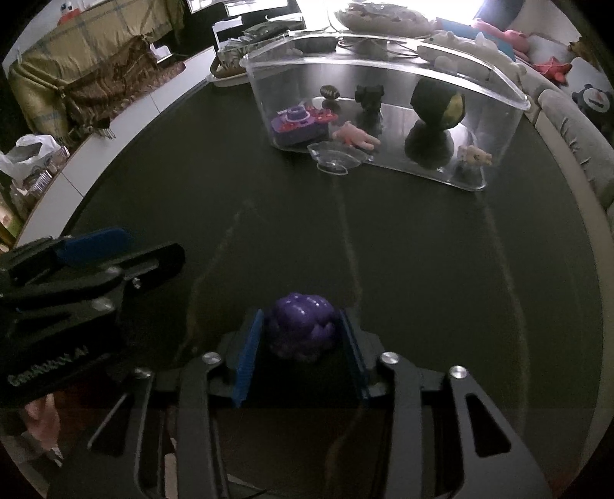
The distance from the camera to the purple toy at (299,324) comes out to 10.3 centimeters.
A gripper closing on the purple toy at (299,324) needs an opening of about 3.5 centimeters.
